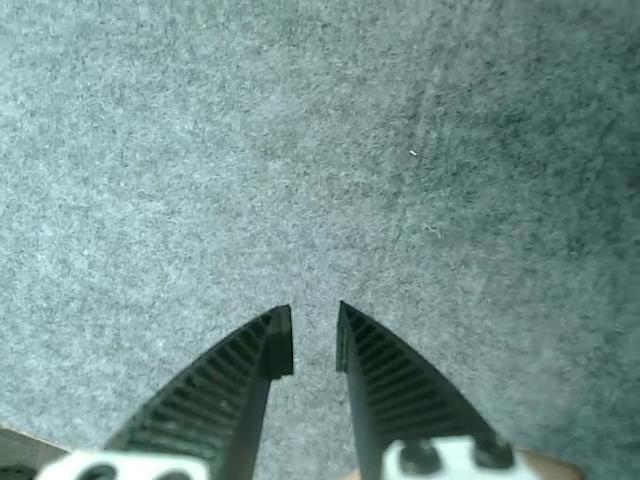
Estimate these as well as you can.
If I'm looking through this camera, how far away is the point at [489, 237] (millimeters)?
Approx. 212 mm.
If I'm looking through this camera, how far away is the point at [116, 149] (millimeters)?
Approx. 233 mm.
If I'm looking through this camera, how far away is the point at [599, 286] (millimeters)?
Approx. 210 mm.
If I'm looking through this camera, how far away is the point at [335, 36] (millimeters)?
Approx. 208 mm.
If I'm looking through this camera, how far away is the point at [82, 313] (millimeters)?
Approx. 253 mm.
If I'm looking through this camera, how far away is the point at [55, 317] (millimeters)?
Approx. 256 mm.
